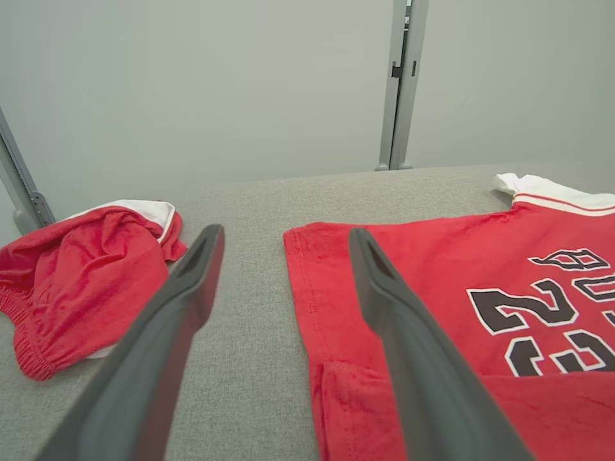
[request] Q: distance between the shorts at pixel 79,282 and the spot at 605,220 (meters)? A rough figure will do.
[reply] 0.53 m
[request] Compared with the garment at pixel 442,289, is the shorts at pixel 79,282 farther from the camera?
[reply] nope
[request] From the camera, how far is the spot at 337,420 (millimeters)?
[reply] 191 mm
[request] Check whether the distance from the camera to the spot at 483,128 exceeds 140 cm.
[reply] nope
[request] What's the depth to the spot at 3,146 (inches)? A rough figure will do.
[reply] 27 in
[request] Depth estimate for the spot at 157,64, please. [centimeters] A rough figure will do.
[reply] 69 cm
